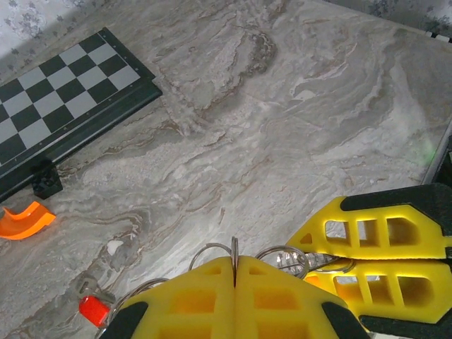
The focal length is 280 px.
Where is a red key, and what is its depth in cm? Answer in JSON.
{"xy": [92, 307], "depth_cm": 32.6}
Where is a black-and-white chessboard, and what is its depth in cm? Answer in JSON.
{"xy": [57, 107], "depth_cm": 43.3}
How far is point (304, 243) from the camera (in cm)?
12.6
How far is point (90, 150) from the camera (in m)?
0.44
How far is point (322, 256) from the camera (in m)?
0.12
